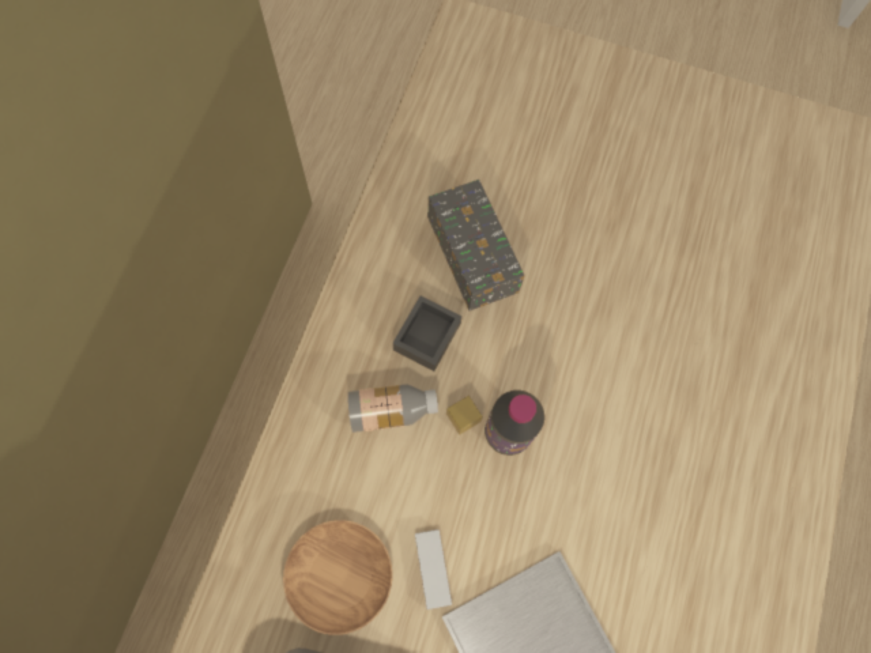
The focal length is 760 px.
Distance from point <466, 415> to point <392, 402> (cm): 9.5
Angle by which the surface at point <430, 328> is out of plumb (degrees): 90
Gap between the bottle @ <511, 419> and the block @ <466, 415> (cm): 0.6
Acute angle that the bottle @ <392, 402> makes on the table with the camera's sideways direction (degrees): 8
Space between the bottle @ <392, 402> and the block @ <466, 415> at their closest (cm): 1.2
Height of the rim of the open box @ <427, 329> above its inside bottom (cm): 2.6
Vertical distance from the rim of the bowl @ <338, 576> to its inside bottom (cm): 3.0
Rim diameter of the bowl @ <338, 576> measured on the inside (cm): 12.4
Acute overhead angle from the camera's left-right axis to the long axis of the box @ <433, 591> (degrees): 80
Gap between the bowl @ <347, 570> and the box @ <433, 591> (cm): 3.5
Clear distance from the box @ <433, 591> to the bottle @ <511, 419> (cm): 12.3
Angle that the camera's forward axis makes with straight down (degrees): 19
